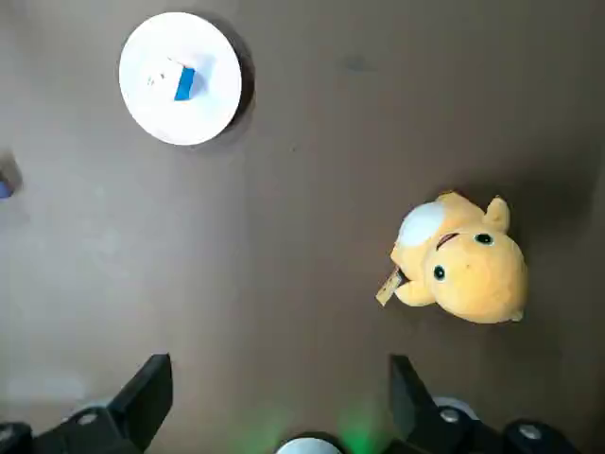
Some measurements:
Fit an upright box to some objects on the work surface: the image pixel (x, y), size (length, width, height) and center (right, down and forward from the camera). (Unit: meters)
yellow plush toy: [457, 255]; [0.181, 0.120, 0.228]; [0.192, 0.046, 0.487] m
blue object: [182, 94]; [0.047, 0.011, 0.044]; [-0.168, -0.207, 0.535] m

